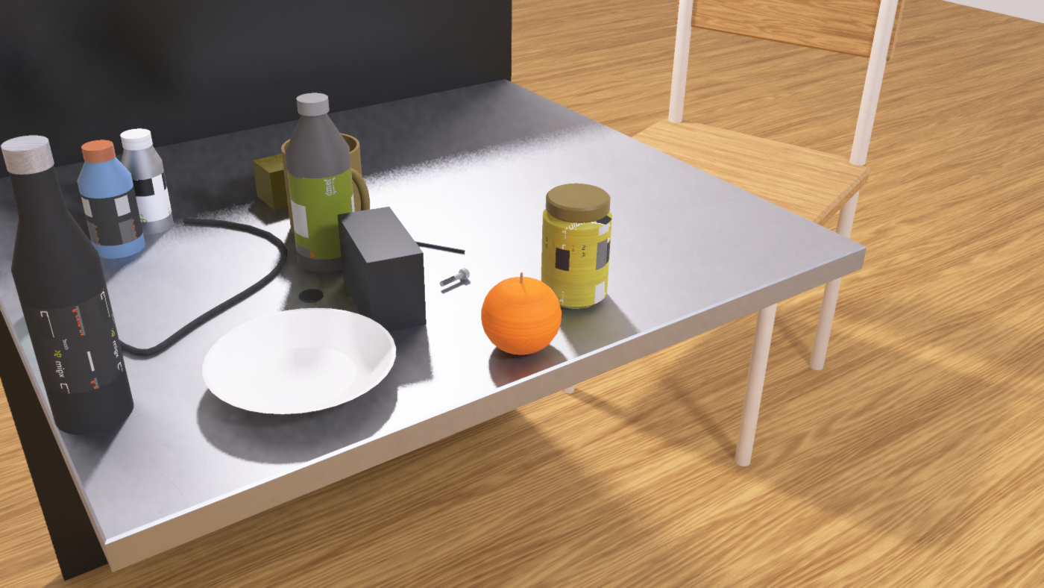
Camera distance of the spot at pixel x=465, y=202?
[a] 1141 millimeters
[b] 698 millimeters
a
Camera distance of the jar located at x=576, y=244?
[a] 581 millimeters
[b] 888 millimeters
b
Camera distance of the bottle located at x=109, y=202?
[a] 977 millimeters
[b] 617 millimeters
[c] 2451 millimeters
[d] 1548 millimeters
a
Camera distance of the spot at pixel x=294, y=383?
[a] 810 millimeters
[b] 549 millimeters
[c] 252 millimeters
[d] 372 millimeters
a
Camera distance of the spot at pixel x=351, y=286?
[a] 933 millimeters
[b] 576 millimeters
a
